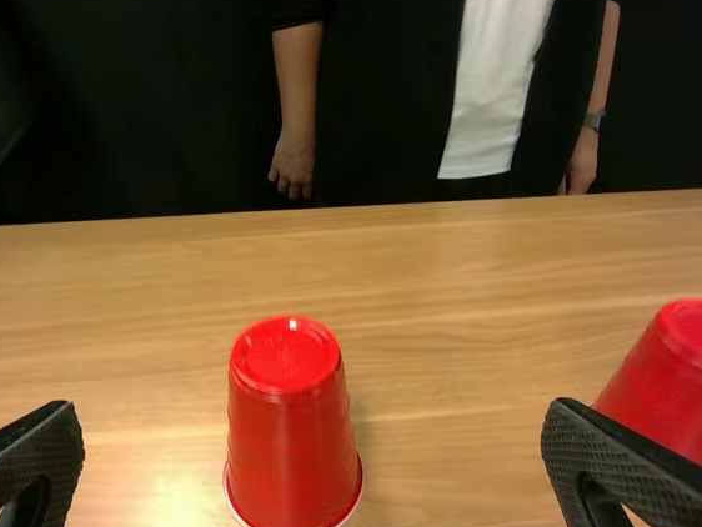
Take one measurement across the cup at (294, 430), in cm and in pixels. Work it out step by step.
Actual size ~ 7.4 cm
Edges: (229, 430), (352, 430)
Size in the image = 352 - 229 = 123 px
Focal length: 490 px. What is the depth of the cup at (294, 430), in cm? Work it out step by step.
Distance = focal length * actual size / size in the image = 490 * 7.4 / 123 = 29.5 cm
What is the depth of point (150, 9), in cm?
64.0
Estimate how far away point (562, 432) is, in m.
0.075
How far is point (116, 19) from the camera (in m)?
0.641
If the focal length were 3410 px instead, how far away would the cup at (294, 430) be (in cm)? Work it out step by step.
Distance = focal length * actual size / size in the image = 3410 * 7.4 / 123 = 205.2 cm
